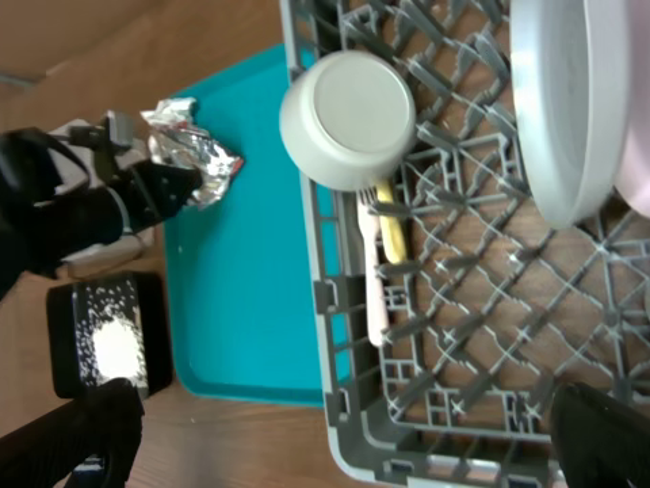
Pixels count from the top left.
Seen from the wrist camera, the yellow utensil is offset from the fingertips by 1.6 inches to the right.
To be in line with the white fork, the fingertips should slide 1.2 inches to the right.
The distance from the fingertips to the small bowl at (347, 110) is 11.4 inches.
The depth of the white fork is 16.5 inches.
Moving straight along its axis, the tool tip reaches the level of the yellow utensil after 11.8 inches.
